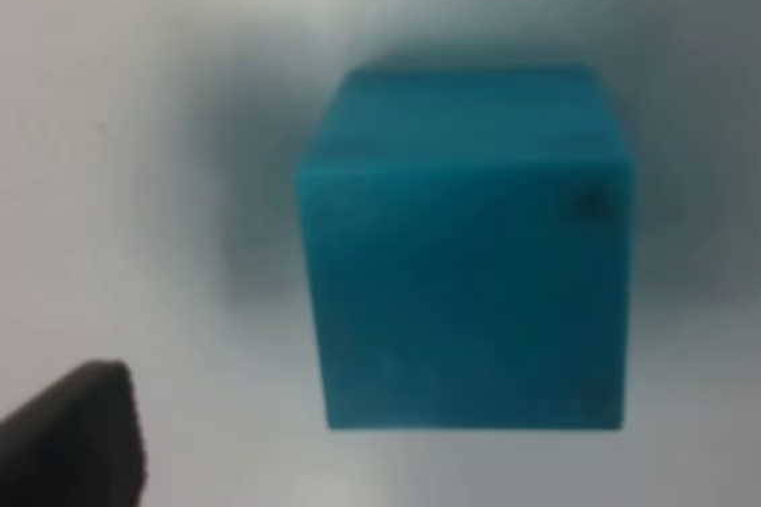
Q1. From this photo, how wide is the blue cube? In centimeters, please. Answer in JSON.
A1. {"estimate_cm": 3.8}

